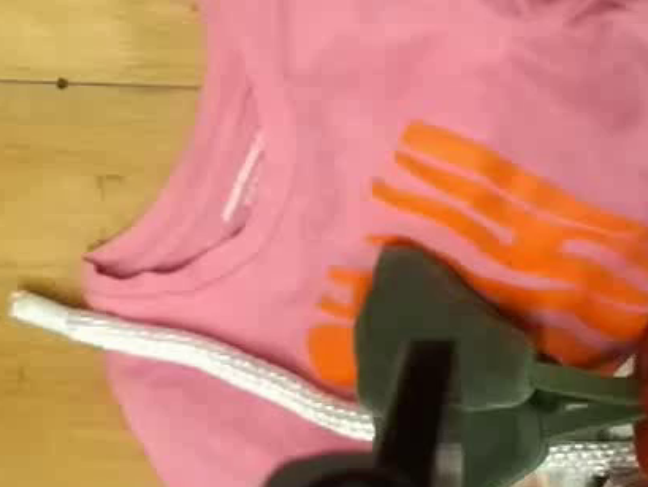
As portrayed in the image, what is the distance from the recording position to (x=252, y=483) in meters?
0.524

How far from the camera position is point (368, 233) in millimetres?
450

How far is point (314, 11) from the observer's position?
40.6 cm

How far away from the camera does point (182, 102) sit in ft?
1.538

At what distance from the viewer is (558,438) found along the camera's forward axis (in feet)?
1.363

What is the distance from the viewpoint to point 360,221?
44.9cm

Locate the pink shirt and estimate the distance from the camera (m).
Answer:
[485,48], 0.393 m

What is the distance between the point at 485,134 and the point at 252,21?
92mm

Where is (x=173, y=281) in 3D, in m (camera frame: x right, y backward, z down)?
(-0.060, -0.503, 0.016)

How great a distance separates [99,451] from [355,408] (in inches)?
5.76

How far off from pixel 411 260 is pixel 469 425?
0.065 metres

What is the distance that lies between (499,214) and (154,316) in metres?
0.173

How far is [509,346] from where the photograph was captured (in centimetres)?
41.5

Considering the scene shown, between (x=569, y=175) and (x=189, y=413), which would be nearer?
(x=569, y=175)

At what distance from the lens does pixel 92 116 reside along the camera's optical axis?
483 mm

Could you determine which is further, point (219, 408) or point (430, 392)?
point (219, 408)

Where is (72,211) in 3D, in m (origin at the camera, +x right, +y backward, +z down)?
(-0.101, -0.508, -0.013)

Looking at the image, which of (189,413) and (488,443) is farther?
(189,413)
